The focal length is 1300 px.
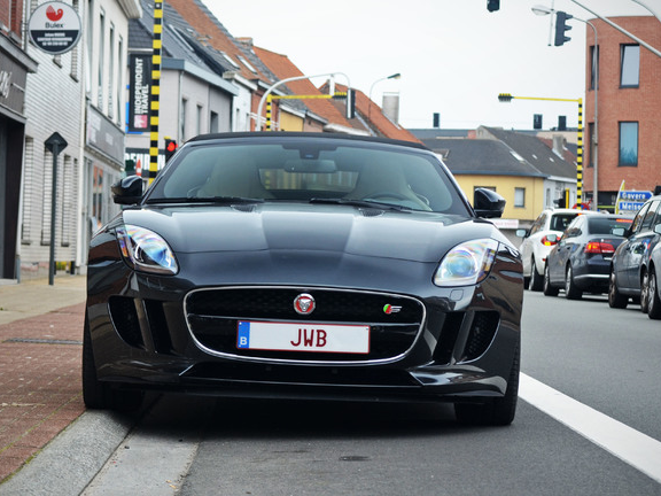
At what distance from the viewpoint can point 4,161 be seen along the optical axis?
22138 mm

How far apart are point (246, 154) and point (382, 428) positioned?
6.28 feet

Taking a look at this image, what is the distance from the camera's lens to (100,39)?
3262cm

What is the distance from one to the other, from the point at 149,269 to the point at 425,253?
122 cm

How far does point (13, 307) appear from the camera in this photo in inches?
581

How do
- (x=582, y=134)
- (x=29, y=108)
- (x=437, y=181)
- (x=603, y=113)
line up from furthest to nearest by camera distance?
(x=603, y=113), (x=582, y=134), (x=29, y=108), (x=437, y=181)

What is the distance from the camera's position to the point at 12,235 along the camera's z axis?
22.6 meters

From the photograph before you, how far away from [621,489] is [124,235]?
2.50 meters

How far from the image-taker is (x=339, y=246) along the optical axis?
18.9 ft

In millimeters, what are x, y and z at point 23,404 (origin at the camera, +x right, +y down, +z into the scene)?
(-1457, 744, 6171)

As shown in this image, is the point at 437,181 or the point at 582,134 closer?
the point at 437,181

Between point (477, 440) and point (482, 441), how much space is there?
1.5 inches

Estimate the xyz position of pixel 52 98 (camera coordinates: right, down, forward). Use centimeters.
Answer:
(-553, -298, 2584)

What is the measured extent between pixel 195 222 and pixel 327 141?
159 centimetres

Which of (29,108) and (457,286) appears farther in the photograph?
(29,108)

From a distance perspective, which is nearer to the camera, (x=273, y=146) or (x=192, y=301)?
(x=192, y=301)

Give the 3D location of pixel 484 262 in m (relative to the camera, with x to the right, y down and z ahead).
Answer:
(0.70, 0.07, 5.91)

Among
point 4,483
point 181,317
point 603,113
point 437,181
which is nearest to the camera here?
point 4,483

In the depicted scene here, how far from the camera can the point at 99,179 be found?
33.9 metres

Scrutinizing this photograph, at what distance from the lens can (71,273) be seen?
97.4 feet

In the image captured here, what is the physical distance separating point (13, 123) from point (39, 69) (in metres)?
2.30

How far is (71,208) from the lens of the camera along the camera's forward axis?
1156 inches

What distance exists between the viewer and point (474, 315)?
5.75 metres
